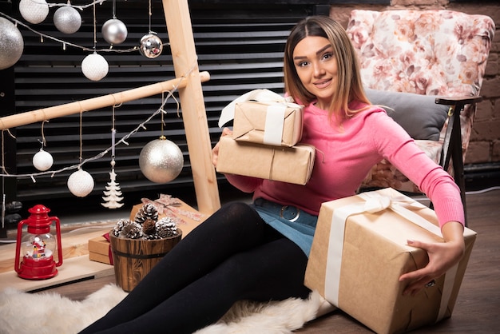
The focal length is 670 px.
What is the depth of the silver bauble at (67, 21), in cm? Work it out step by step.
Endpoints: (53, 20), (81, 20)
True size ≈ 9.3 cm
Size in pixels = 81 − 53 = 28 px
Distance = focal length × true size ÷ size in pixels = 670 × 9.3 ÷ 28 = 222.5 cm
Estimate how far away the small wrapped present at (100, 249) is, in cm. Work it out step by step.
Endpoints: (106, 232), (107, 264)
True size ≈ 11.8 cm
Size in pixels = √((107 − 106)² + (264 − 232)²) = 32 px
Distance = focal length × true size ÷ size in pixels = 670 × 11.8 ÷ 32 = 247.1 cm
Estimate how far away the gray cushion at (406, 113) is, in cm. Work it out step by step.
Endpoints: (367, 98), (449, 108)
True size ≈ 36.6 cm
Size in pixels = √((449 − 367)² + (108 − 98)²) = 83 px
Distance = focal length × true size ÷ size in pixels = 670 × 36.6 ÷ 83 = 295.4 cm
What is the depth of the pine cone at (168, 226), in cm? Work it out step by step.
Endpoints: (156, 229), (179, 229)
True size ≈ 7.5 cm
Size in pixels = 179 − 156 = 23 px
Distance = focal length × true size ÷ size in pixels = 670 × 7.5 ÷ 23 = 218.5 cm
